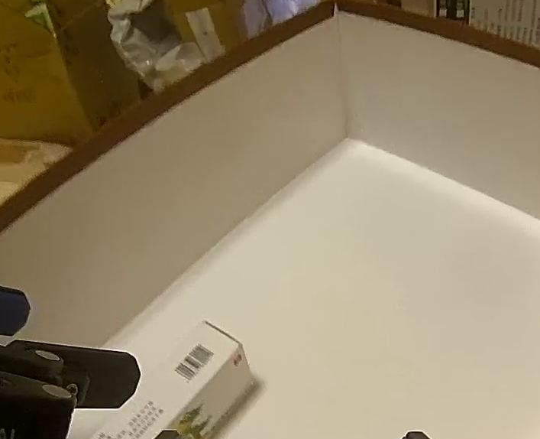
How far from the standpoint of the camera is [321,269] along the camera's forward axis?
12.91 inches

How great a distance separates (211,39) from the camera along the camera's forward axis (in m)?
0.93

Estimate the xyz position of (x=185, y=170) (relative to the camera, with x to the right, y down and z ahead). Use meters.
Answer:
(-0.046, -0.027, 0.313)

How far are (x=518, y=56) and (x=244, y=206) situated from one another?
188mm

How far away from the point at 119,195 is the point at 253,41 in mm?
114

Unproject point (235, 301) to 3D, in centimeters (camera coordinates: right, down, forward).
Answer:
(-1.9, 4.6, 32.0)

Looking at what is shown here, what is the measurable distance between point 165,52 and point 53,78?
200 millimetres

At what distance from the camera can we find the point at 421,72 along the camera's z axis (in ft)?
1.10

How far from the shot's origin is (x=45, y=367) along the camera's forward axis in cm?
12.2

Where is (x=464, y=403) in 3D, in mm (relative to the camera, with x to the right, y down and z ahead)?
(93, 86, 251)

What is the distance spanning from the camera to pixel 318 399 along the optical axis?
266mm

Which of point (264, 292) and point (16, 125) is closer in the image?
point (264, 292)

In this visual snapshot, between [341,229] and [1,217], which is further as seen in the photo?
[341,229]

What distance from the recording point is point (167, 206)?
0.31m

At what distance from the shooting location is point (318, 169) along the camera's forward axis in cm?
39.4

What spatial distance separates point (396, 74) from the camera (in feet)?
1.15

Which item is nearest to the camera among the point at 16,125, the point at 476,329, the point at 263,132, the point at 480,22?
the point at 476,329

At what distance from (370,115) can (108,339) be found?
225mm

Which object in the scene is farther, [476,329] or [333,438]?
[476,329]

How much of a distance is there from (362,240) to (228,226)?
83 millimetres

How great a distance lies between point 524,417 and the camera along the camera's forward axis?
239 millimetres

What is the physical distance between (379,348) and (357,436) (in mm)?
51

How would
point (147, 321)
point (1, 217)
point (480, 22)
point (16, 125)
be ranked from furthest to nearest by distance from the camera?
point (16, 125), point (480, 22), point (147, 321), point (1, 217)
